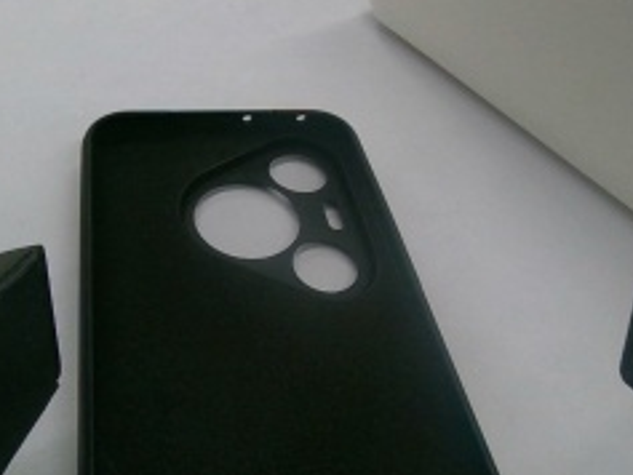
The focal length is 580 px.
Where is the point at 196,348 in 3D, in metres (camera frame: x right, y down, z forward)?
(-0.027, 0.025, 0.127)

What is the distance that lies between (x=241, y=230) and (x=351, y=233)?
0.100 ft

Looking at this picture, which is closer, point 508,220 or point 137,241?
point 137,241

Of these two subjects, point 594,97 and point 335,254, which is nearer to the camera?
point 335,254

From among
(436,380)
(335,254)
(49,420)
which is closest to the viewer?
(49,420)

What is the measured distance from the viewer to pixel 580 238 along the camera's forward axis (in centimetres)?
18.1

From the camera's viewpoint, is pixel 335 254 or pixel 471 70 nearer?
pixel 335 254

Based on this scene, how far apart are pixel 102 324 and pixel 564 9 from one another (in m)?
0.16

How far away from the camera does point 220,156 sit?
170 mm

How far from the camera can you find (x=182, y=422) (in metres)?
0.12

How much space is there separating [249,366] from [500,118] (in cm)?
14.1

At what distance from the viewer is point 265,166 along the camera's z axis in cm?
17.3

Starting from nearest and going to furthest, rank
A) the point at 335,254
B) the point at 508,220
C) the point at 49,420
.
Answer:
the point at 49,420 → the point at 335,254 → the point at 508,220

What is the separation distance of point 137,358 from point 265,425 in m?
0.03

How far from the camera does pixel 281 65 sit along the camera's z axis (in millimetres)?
216

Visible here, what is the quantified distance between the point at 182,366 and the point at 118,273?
0.03 meters

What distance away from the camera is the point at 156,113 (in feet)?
0.55

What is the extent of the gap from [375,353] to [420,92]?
0.12 m

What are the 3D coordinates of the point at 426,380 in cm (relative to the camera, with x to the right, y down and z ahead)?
(2.5, 3.3, 13.3)

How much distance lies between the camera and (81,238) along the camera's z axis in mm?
138

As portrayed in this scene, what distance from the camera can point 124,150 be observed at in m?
0.16

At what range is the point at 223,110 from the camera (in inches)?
6.90

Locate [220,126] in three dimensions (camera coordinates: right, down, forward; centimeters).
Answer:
(-3.0, -3.4, 17.7)
